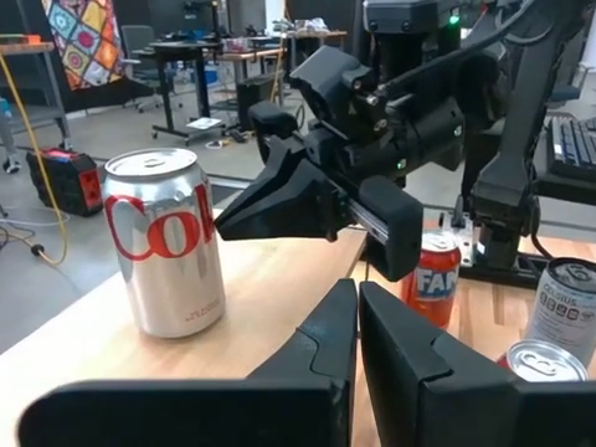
The spot at 118,216 is how far from the camera (m)? Leave out the unit.
=> 0.25
The spot at 165,22 is how far from the camera (m)? Leave out the unit.
=> 4.14
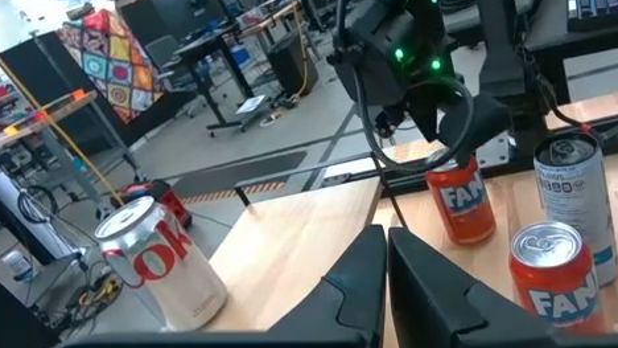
The spot at 41,220 is how far from the camera (m)? Leave out the unit.
=> 3.06
The spot at 222,102 is how far from the camera (m)? Leave out the unit.
=> 5.26
